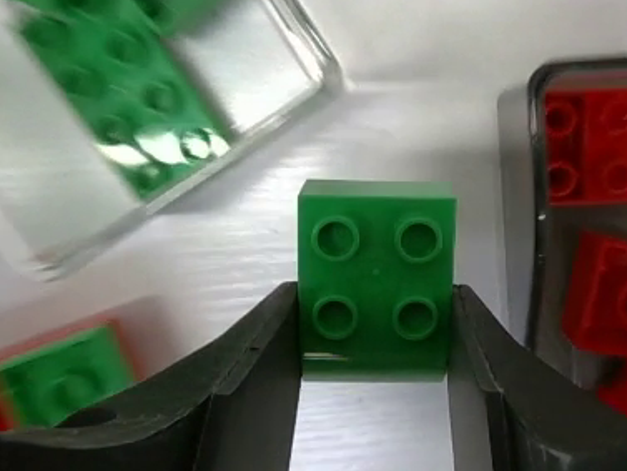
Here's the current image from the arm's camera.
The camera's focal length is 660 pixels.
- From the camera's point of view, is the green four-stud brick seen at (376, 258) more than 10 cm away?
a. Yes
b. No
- a.
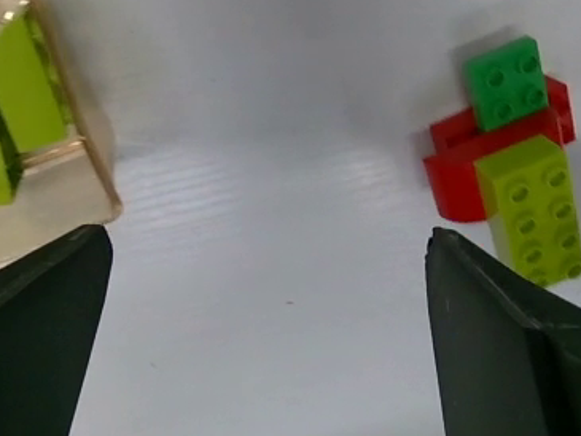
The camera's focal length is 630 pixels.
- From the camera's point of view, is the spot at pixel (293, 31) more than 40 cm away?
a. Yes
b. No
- b.
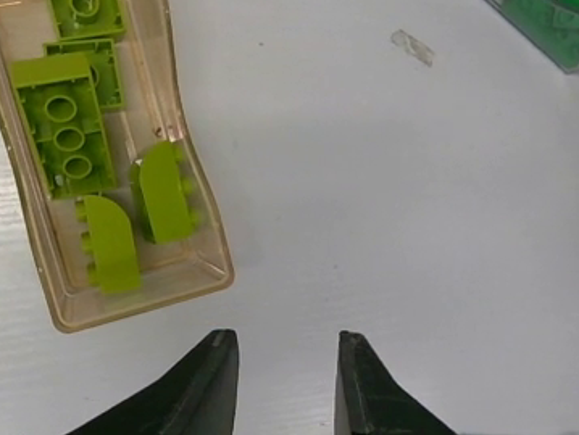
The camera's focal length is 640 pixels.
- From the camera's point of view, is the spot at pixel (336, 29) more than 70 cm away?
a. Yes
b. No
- b.
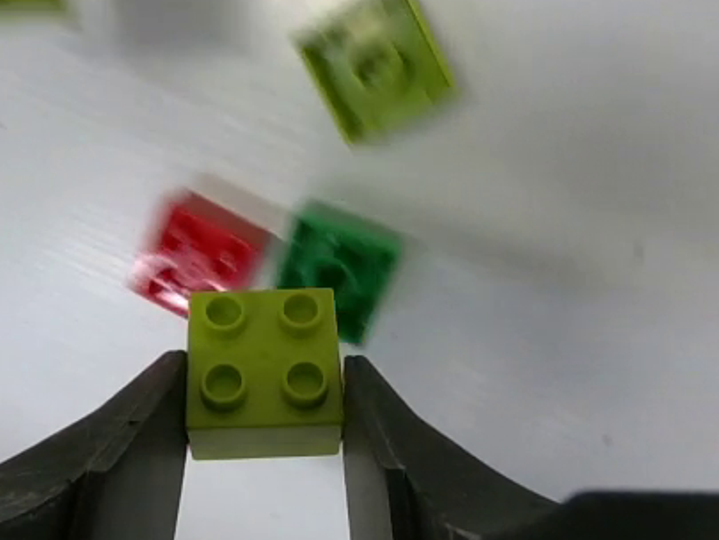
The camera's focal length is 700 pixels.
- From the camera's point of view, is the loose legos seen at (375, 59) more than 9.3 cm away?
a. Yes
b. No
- a.
